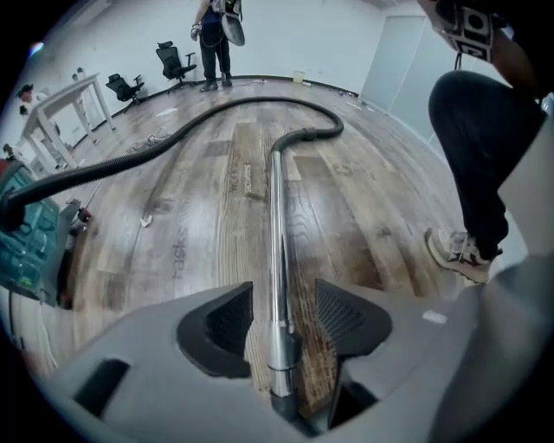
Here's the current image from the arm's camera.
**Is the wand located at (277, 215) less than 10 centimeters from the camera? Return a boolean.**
false

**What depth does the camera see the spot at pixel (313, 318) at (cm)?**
17.6 centimeters

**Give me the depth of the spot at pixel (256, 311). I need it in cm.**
17.3 centimeters

